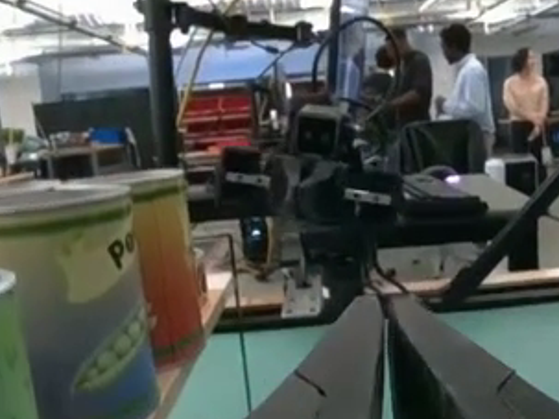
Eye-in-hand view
Nearer to camera: the surface at (x=467, y=281), or the surface at (x=305, y=403)?
A) the surface at (x=305, y=403) B) the surface at (x=467, y=281)
A)
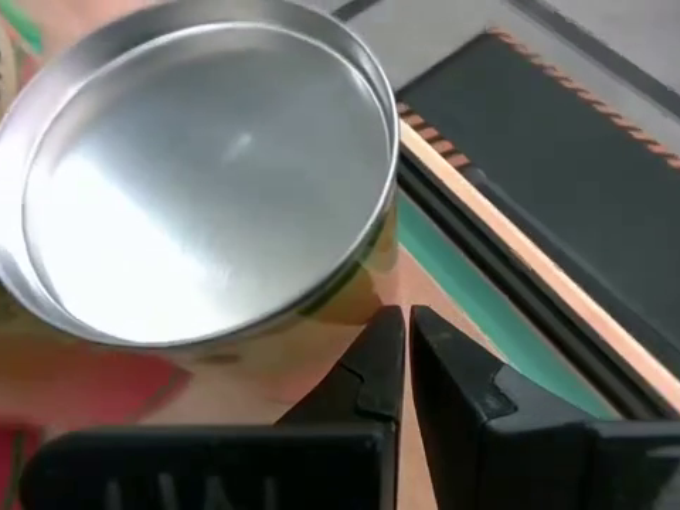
Nearer to camera: the surface at (x=614, y=170), or the surface at (x=429, y=244)?
A) the surface at (x=429, y=244) B) the surface at (x=614, y=170)
A)
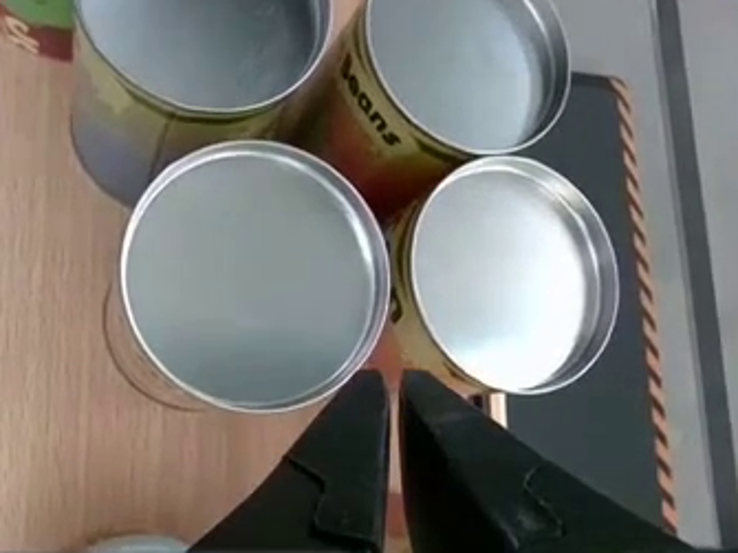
Nearer to camera: the surface at (x=210, y=432), or the surface at (x=734, y=347)?
A) the surface at (x=734, y=347) B) the surface at (x=210, y=432)
B)
